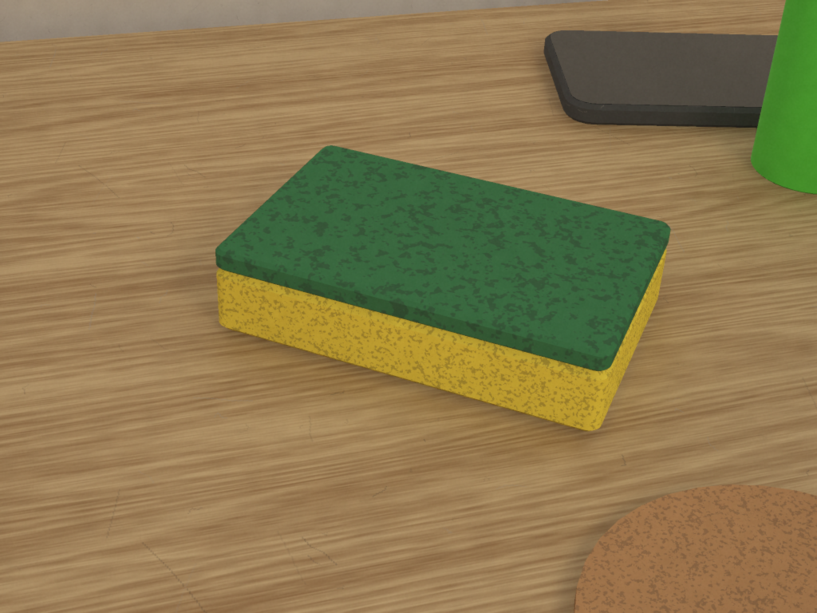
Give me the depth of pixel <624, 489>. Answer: 29.0 cm.
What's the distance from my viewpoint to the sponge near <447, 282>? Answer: 31.3 cm.
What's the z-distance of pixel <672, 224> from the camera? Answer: 39.4 cm.
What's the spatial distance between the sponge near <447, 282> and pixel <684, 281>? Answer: 9.0 cm.
